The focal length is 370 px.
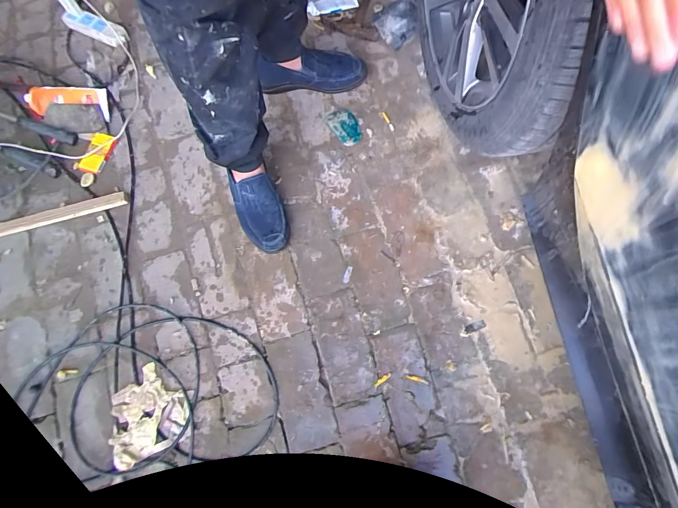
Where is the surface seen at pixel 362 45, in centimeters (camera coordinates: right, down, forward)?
(6.3, -54.7, 97.7)

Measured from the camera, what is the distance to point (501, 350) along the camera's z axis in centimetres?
78.8

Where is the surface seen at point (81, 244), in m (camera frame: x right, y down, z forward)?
(-0.572, -0.021, 0.828)

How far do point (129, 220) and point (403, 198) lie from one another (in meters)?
0.630

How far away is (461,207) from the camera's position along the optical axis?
0.864m

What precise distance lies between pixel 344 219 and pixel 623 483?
0.657 m

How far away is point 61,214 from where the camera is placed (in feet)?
2.716

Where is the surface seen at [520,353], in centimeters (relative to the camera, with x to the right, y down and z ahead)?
(38.1, 20.9, 78.5)

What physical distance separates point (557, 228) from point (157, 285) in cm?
77.9

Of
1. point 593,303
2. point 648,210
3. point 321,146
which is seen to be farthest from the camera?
point 321,146

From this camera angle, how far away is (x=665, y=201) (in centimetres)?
32.1

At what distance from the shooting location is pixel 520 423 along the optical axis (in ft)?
2.440

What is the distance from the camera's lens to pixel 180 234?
2.782ft

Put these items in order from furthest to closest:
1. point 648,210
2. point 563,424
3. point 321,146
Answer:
point 321,146
point 563,424
point 648,210

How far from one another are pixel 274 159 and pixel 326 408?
57.1 cm

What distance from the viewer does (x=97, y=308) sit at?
80.1 cm

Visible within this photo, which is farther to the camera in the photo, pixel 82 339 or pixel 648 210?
pixel 82 339

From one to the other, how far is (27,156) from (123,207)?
239 mm

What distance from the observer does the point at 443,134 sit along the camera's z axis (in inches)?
35.82

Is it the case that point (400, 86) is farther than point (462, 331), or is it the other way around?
point (400, 86)

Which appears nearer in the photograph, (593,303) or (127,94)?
(593,303)

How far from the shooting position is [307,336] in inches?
31.59

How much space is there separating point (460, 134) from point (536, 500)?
0.738 m
